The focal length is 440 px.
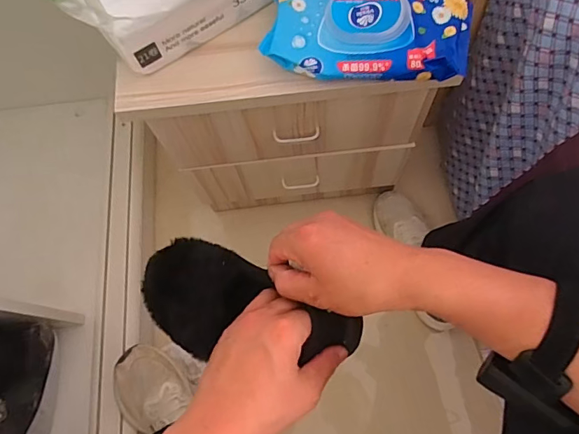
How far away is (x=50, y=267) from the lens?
0.889 m

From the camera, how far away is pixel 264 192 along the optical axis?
0.864 metres

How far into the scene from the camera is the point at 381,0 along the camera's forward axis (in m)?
0.500

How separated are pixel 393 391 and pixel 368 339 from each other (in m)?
0.161

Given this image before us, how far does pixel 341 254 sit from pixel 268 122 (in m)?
0.335

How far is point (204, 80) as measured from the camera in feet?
1.873

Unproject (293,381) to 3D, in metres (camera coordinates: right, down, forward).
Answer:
(0.004, 0.126, 0.348)

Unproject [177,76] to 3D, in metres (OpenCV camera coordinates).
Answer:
(-0.143, -0.180, 0.568)

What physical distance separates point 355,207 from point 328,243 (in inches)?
25.31

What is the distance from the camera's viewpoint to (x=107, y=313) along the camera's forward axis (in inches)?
33.93

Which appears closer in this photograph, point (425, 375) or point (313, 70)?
point (313, 70)

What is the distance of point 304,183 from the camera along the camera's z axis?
0.818 meters

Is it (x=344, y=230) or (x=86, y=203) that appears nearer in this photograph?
(x=344, y=230)

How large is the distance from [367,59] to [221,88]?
19.2 cm

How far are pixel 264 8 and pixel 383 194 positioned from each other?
48.0 centimetres

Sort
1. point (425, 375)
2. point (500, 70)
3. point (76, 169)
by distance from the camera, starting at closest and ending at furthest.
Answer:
point (500, 70), point (76, 169), point (425, 375)

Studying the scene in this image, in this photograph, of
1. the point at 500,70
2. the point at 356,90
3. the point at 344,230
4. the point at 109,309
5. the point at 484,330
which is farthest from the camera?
the point at 109,309

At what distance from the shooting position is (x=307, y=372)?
0.370 meters

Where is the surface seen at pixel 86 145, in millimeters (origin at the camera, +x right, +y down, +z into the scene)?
(-432, -153, 963)

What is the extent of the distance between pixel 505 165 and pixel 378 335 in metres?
0.784

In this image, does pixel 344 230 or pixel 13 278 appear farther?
pixel 13 278

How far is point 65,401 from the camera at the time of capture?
32.29 inches

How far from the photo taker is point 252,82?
570 millimetres
